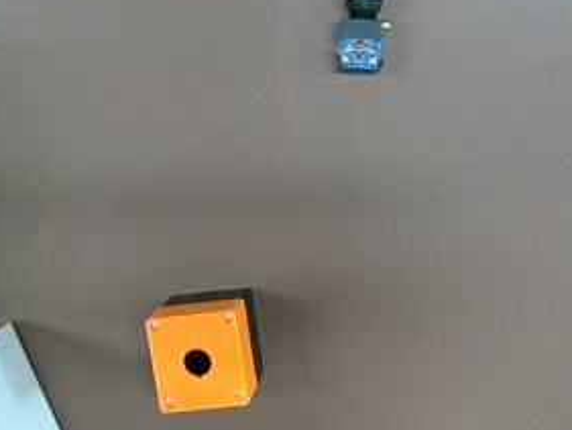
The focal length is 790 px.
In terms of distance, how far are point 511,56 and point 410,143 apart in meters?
0.108

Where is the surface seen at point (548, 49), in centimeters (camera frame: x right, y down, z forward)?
(20.9, -13.1, 60.0)

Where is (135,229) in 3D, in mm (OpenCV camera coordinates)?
(-124, 11, 690)

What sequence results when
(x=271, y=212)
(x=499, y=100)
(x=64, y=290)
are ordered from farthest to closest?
(x=64, y=290)
(x=271, y=212)
(x=499, y=100)

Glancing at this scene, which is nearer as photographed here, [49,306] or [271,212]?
[271,212]

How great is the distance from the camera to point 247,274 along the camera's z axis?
0.681 meters

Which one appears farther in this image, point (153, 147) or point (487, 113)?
point (153, 147)

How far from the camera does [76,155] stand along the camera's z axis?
686 millimetres

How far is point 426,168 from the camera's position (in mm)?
636

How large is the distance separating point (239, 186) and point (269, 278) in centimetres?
8.2

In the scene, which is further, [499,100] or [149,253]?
[149,253]

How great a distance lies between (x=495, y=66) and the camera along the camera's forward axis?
2.003ft

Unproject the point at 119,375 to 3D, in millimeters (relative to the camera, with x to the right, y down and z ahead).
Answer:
(-141, 138, 718)

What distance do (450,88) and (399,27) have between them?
0.064 meters

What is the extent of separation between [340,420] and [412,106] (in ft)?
0.911

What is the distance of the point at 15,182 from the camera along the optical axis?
0.700 m

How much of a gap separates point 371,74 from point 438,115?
0.064 metres

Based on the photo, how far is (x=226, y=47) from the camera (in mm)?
646

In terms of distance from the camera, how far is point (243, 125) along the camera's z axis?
2.154 ft

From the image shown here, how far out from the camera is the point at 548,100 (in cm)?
60.8

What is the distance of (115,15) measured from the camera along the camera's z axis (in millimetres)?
657

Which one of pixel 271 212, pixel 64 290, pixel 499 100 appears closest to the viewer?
pixel 499 100

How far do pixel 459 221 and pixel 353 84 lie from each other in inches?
5.58
